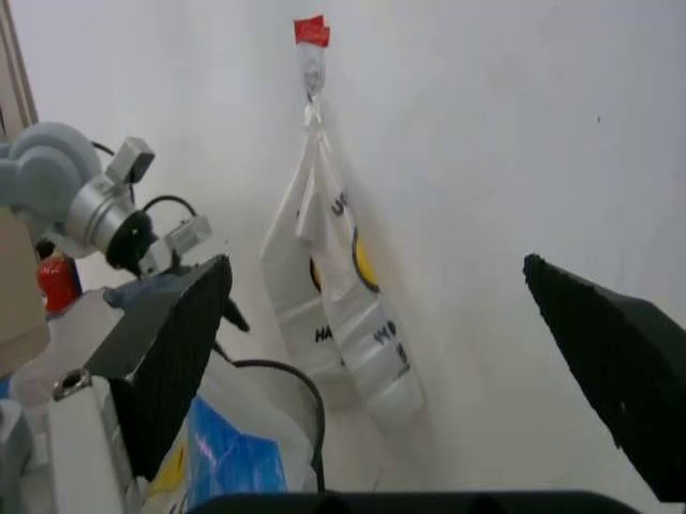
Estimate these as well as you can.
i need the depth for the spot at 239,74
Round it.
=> 61 centimetres
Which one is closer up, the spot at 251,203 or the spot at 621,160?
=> the spot at 621,160
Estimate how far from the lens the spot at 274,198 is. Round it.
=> 63 centimetres
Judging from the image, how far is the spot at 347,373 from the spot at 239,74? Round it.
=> 44 centimetres
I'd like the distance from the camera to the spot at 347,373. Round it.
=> 61 centimetres
